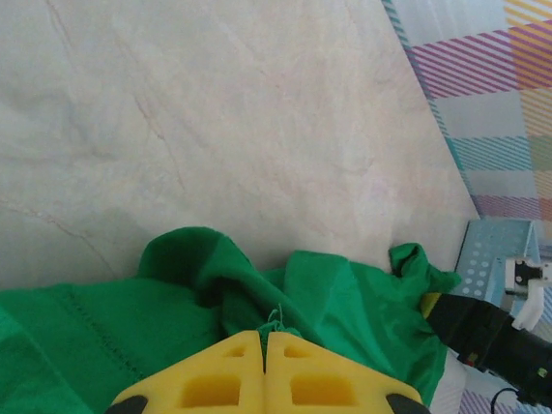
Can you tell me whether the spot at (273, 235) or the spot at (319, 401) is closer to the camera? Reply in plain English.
the spot at (319, 401)

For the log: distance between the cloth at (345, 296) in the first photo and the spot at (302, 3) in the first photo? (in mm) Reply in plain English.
It's about 220 mm.

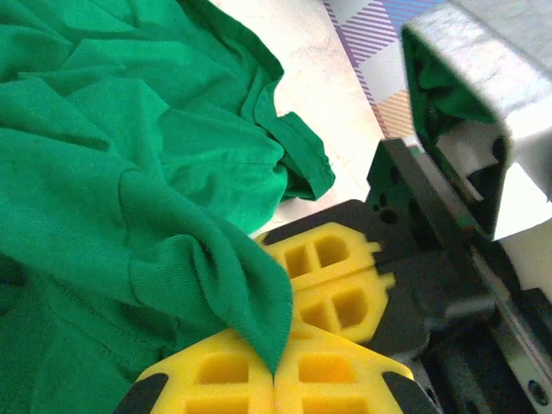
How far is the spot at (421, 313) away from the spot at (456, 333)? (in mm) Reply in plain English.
Somewhere around 18 mm.

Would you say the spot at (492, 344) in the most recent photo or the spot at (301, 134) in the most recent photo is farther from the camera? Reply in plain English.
The spot at (301, 134) in the most recent photo is the more distant one.

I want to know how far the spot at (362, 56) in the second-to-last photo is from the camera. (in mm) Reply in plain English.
It's about 312 mm away.

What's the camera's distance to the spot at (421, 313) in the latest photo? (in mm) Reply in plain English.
It's roughly 91 mm from the lens.

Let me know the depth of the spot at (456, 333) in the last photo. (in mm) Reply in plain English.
Estimated at 99 mm.

